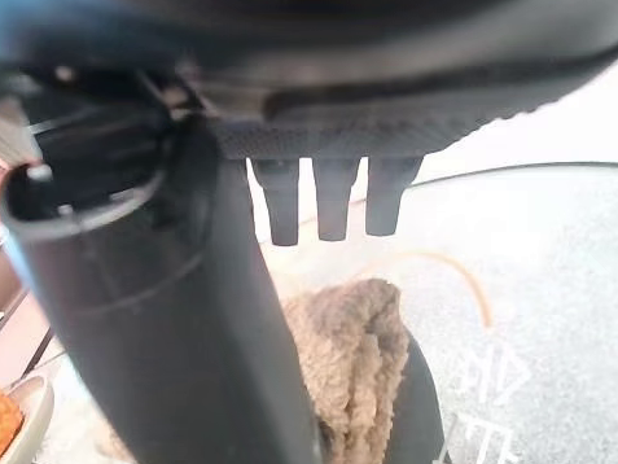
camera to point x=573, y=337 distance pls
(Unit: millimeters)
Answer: Close to 135mm.
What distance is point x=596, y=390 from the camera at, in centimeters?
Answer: 11.9cm from the camera.
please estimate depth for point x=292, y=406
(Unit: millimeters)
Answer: 75mm.
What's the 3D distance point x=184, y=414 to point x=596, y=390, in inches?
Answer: Straight line: 4.9in.
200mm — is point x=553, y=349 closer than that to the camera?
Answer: Yes.
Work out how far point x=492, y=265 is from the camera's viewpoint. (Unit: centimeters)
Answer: 18.2cm or so.
